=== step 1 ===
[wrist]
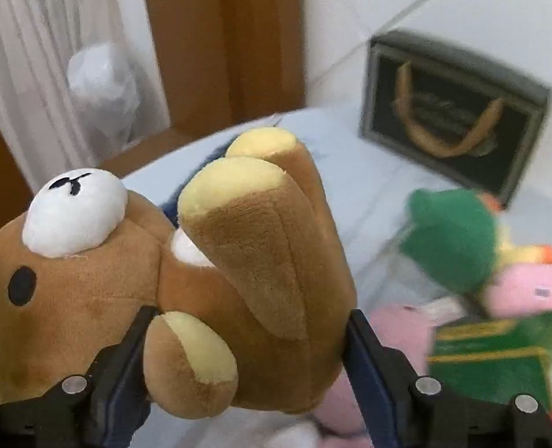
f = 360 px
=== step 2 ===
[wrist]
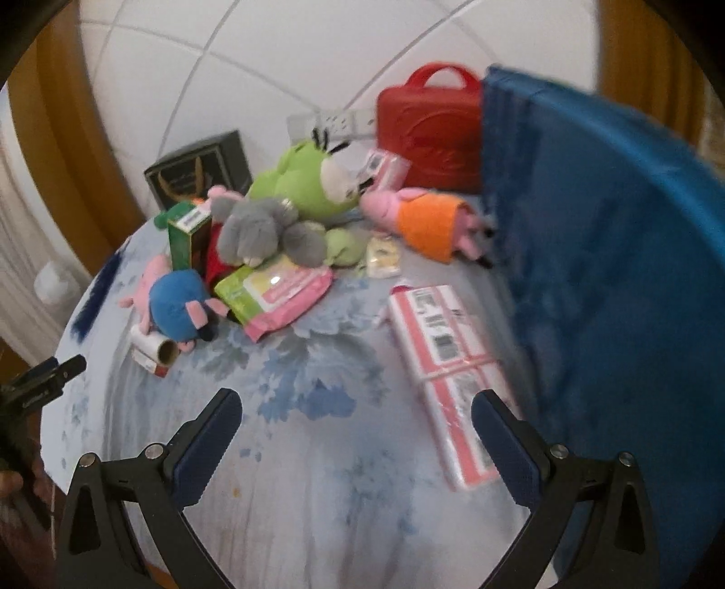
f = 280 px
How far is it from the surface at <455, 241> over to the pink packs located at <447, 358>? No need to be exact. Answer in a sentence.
The real-world distance between the surface at <455, 241> and the pink packs located at <447, 358> is approximately 184 millimeters.
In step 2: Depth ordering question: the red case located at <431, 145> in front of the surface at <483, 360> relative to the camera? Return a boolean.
False
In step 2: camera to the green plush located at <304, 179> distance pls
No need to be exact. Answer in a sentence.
Measured from the camera, the green plush located at <304, 179> is 360 millimeters away.
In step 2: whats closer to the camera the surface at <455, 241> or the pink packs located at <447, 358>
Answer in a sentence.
Of the surface at <455, 241> and the pink packs located at <447, 358>, the one in front from the camera's view is the pink packs located at <447, 358>.
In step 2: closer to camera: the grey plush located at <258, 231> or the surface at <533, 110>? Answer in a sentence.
Of the two, the grey plush located at <258, 231> and the surface at <533, 110>, the one nearest the camera is the surface at <533, 110>.
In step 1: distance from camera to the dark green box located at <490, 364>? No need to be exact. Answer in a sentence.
The dark green box located at <490, 364> appears at a camera distance of 192 millimeters.
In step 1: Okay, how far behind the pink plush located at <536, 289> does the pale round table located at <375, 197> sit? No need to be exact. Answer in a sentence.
Along the optical axis, the pale round table located at <375, 197> is offset behind the pink plush located at <536, 289> by 245 millimeters.
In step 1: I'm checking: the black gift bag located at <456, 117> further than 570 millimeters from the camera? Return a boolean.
False
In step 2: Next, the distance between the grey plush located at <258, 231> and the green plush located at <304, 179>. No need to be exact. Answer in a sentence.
The actual distance between the grey plush located at <258, 231> and the green plush located at <304, 179> is close to 106 millimeters.
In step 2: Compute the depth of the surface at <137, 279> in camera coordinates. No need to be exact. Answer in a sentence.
Judging by eye, the surface at <137, 279> is 503 millimeters from the camera.
